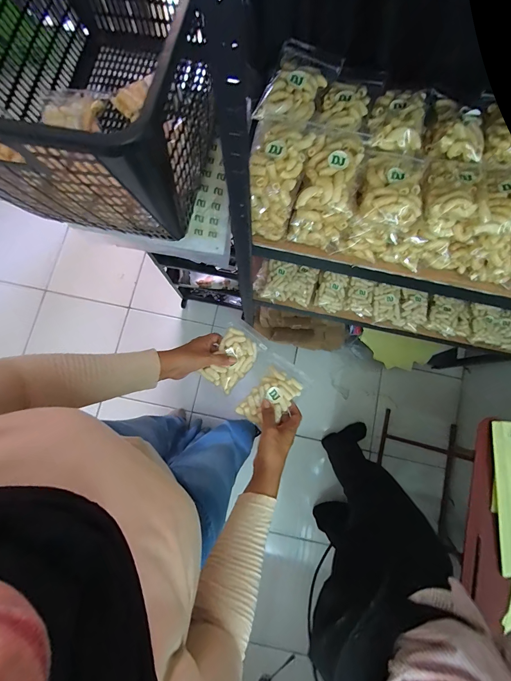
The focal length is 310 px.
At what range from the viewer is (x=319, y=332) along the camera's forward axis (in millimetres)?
1183

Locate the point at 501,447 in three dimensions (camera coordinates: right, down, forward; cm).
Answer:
(56.3, 24.3, 69.4)

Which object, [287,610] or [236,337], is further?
[287,610]

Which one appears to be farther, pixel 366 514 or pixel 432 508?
pixel 432 508

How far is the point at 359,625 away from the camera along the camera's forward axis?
475 mm

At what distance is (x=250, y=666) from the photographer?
3.956 feet

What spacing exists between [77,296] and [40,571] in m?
1.493

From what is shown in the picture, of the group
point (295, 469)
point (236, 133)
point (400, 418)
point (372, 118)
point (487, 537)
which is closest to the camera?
point (236, 133)

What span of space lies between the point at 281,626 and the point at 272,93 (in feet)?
5.516

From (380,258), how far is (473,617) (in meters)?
0.593

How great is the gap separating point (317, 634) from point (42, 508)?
0.552 meters

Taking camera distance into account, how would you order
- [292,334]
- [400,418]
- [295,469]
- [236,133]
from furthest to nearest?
1. [295,469]
2. [400,418]
3. [292,334]
4. [236,133]

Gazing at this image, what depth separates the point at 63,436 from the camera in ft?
0.893

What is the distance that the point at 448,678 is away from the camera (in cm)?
38.0

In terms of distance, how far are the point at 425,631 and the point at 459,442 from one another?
99.1cm

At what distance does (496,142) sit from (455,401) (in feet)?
3.714

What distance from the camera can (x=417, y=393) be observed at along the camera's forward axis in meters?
1.313

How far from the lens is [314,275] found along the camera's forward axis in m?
0.899

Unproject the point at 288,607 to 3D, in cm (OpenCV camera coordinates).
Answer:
(13.1, 107.1, 123.5)

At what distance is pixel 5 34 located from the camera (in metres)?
0.511

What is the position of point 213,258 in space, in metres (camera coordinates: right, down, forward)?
(-0.099, -0.195, 0.718)

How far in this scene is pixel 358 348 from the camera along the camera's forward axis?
1.255 meters

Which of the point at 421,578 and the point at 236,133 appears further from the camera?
the point at 421,578
